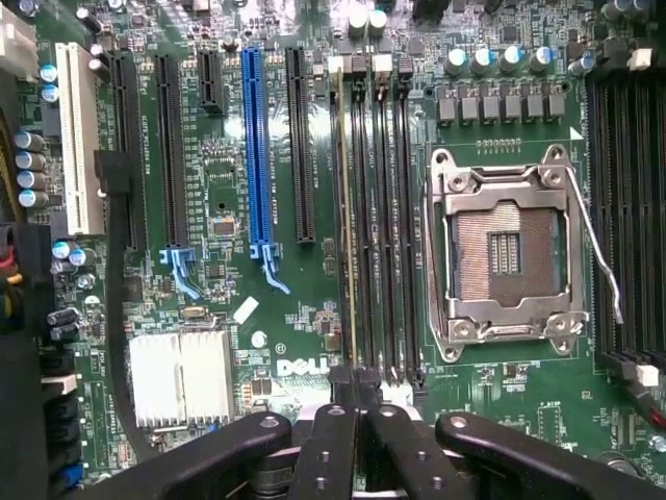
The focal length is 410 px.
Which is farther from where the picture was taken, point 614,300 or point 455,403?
point 455,403

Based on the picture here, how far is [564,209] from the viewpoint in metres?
0.20

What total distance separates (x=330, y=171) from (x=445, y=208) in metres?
0.06

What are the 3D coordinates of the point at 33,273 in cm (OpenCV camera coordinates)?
(-13.6, 0.8, 18.5)

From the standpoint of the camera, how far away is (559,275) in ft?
0.65

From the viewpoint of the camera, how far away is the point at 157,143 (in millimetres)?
197

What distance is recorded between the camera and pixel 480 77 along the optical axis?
0.649ft

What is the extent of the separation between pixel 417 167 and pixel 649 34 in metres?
0.13

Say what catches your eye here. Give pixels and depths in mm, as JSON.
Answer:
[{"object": "motherboard", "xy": [291, 311], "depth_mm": 200}, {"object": "ram", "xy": [348, 224], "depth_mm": 197}, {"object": "empty processor socket", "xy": [506, 252], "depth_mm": 198}]

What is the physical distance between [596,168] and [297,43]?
0.513 feet

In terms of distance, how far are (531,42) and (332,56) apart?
0.329 ft

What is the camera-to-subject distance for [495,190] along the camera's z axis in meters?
0.19

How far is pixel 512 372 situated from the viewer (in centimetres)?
20.1

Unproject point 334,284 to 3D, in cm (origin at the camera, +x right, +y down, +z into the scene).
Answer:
(0.1, 1.4, 20.0)

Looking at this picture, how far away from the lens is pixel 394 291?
198 millimetres

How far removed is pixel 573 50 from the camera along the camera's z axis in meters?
0.20
